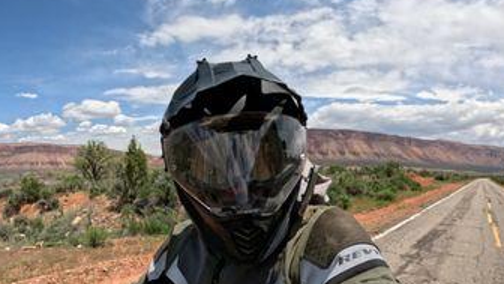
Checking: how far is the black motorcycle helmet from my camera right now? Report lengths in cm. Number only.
118.5

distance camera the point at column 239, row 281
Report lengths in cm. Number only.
118.7

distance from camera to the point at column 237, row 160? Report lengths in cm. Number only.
118.7

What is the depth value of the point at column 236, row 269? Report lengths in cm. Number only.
120.4

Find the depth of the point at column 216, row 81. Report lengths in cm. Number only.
120.3

